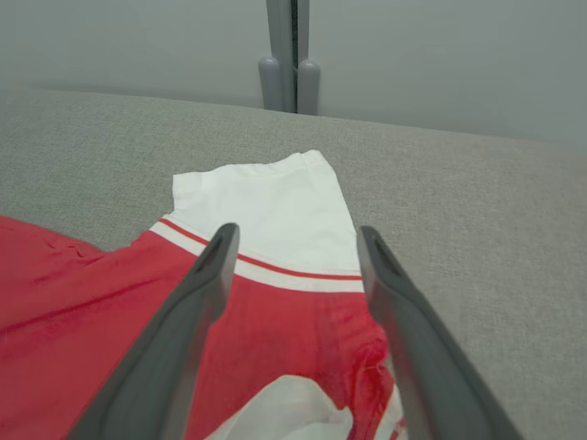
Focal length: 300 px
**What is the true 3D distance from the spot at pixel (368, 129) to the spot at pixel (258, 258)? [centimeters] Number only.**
16.9

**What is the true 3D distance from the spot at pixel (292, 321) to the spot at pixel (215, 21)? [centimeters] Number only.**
49.2

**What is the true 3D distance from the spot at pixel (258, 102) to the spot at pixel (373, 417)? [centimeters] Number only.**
57.7

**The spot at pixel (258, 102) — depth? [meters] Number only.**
0.605

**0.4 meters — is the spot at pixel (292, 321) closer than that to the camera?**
Yep

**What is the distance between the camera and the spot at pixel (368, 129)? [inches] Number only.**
11.2

